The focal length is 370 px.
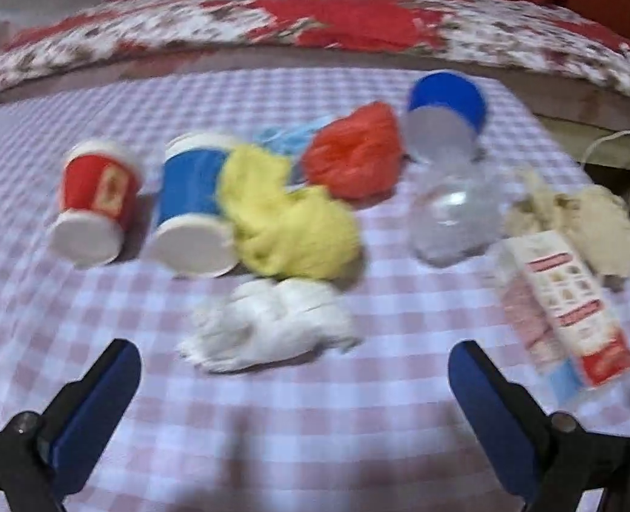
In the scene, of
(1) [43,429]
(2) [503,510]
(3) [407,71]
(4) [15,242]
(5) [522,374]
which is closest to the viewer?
(1) [43,429]

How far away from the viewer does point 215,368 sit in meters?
0.183

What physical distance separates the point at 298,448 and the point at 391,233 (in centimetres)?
16.2

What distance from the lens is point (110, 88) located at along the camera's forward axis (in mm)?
491

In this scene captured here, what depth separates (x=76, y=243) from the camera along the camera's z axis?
0.728 feet

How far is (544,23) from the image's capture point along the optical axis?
2.136 ft

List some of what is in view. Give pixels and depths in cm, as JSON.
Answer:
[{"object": "red-and-white carton", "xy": [564, 315], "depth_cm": 17.0}, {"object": "floral cover", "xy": [332, 23], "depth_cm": 50.2}, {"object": "blue lid", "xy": [450, 94], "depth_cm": 27.5}, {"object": "red crumpled bag", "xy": [352, 157], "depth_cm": 26.1}, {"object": "blue paper cup", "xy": [194, 209], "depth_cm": 20.4}, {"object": "pink checked cloth", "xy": [301, 460], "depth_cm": 15.9}]

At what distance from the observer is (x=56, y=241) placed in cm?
21.3

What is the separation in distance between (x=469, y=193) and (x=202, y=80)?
1.417 feet

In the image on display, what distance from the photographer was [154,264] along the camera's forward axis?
9.64 inches

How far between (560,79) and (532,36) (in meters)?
0.094

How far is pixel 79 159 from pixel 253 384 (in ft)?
0.681

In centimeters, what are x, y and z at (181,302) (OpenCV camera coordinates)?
(-8.4, 3.0, 22.3)

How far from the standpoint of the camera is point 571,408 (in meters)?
0.152

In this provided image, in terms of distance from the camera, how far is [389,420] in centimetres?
17.2

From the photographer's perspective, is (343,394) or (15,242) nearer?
(343,394)

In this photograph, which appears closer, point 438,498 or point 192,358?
point 438,498

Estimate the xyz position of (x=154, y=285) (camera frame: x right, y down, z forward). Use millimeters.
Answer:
(-107, 21, 232)
